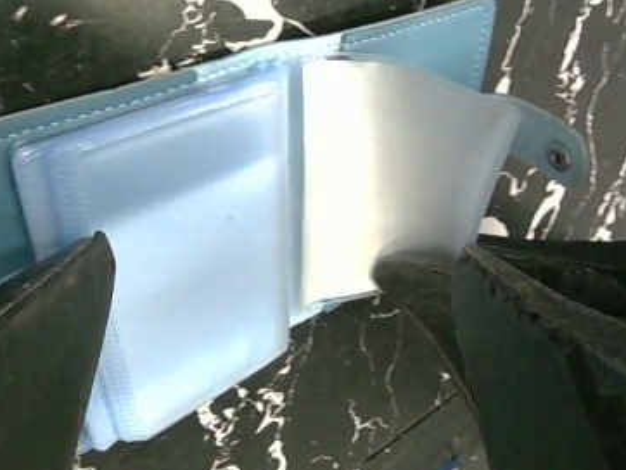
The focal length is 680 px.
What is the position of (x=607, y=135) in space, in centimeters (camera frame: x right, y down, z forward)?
(14.0, -4.7, 32.2)

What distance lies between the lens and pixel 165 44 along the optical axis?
0.151 meters

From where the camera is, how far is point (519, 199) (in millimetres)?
298

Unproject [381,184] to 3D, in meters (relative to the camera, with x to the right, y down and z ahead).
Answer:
(0.020, -0.015, 0.202)

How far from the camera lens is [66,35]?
0.135m

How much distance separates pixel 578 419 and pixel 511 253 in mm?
141

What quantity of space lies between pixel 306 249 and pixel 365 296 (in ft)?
0.127

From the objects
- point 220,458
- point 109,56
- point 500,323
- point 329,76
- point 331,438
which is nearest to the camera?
point 500,323

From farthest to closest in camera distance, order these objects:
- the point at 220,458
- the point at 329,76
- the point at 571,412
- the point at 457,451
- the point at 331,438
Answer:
1. the point at 457,451
2. the point at 331,438
3. the point at 220,458
4. the point at 329,76
5. the point at 571,412

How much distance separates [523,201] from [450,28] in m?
0.122

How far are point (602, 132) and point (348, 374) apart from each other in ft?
0.539

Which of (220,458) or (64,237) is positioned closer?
(64,237)

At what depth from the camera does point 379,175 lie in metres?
0.200

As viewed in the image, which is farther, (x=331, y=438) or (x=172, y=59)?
(x=331, y=438)

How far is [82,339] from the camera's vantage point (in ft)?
0.429

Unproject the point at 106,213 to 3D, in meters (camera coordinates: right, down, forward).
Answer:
(-0.046, -0.005, 0.150)

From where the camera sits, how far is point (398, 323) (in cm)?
28.5

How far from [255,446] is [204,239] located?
4.76 inches

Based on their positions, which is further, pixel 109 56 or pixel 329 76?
pixel 329 76

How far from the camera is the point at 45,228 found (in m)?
0.146

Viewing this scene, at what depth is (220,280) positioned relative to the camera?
0.181m

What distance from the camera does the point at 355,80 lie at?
0.179m

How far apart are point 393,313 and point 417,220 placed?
3.09 inches
